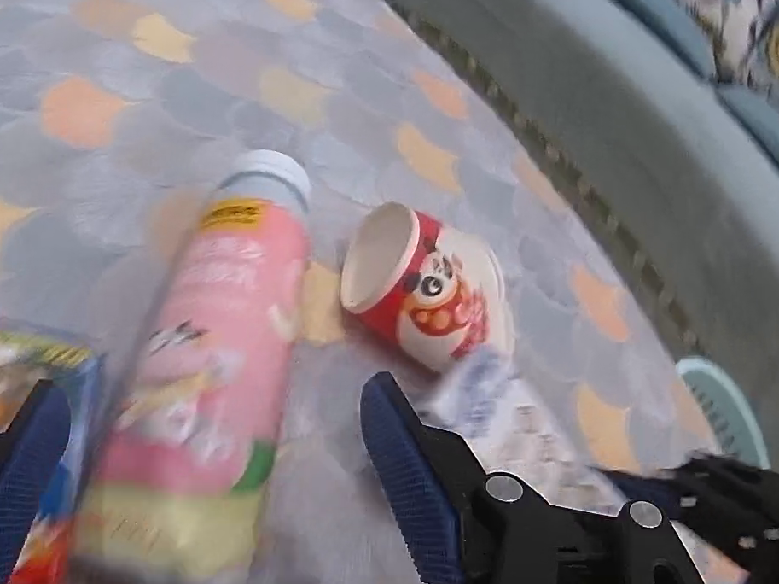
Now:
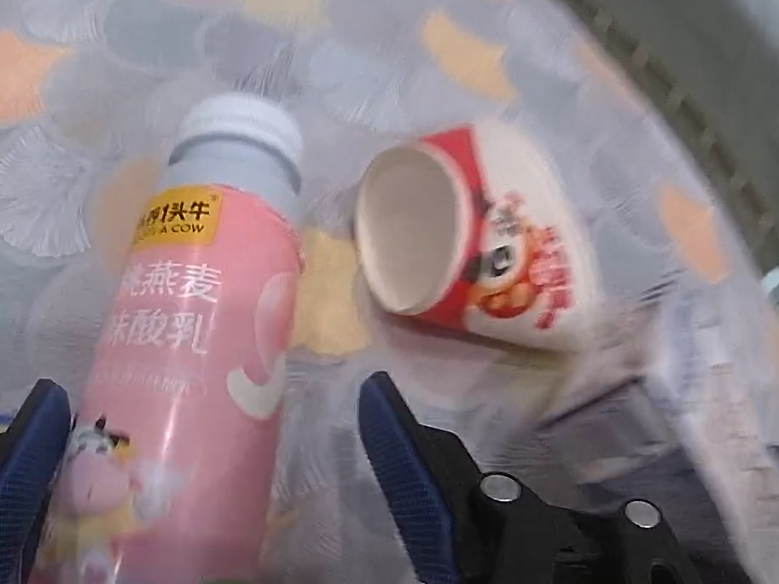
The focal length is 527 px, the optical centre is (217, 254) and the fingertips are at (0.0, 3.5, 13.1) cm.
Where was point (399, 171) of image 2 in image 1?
[383, 217]
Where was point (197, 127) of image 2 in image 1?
[243, 166]
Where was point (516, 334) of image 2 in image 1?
[431, 356]
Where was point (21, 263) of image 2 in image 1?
[90, 246]
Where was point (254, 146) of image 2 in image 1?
[285, 184]
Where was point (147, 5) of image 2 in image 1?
[192, 82]
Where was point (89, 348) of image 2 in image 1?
[141, 314]
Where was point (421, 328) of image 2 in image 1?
[374, 335]
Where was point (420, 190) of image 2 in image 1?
[391, 225]
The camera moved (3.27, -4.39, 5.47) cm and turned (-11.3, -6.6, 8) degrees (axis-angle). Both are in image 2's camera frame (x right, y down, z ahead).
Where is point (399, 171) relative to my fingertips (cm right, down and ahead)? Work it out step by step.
Same point in image 1: (383, 217)
Lens distortion: small
Corrected for the turn = (383, 217) rotated by (11.3, 6.6, -8) degrees = (446, 76)
Shift in y = 76 − 171 = -95 px
Pixels from centre = 76 − 254 = -178 px
Depth = (focal length × move down − pixels from centre × move ahead) / shift = (527 × (-4.39) − (-178) × 5.47) / (-95) = (-2313.53 − (-973.66)) / (-95) = -1339.87 / (-95) = 14.1 cm
Right of the camera ≈ 5.1 cm
Down from the camera ≈ -2.3 cm
Offset = (right, down, depth) − fingertips = (5.1, -2.3, 14.1) − (0.0, 3.5, 13.1) = (5.1, -5.8, 1.0) cm
Is that point where the fingertips would close? no
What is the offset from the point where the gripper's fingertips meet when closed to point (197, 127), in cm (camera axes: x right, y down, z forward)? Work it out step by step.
Same point in image 1: (243, 166)
Lens distortion: small
Corrected for the turn = (243, 166) rotated by (11.3, 6.6, -8) degrees = (287, 45)
Shift in x = 287 − 197 = 90 px
Pixels from centre = 287 − 217 = 70 px
Depth = (focal length × move right − pixels from centre × move ahead) / shift = (527 × 3.27 − 70 × 5.47) / 90 = (1723.29 − 382.9) / 90 = 1340.39 / 90 = 14.9 cm
Right of the camera = (x − centre x) × depth / focal length = (197 − 217) × 14.9 / 527 = -0.6 cm
Down from the camera = (y − centre y) × depth / focal length = (127 − 254) × 14.9 / 527 = -3.6 cm
Offset = (right, down, depth) − fingertips = (-0.6, -3.6, 14.9) − (0.0, 3.5, 13.1) = (-0.6, -7.1, 1.8) cm
Is that point where the fingertips would close? no
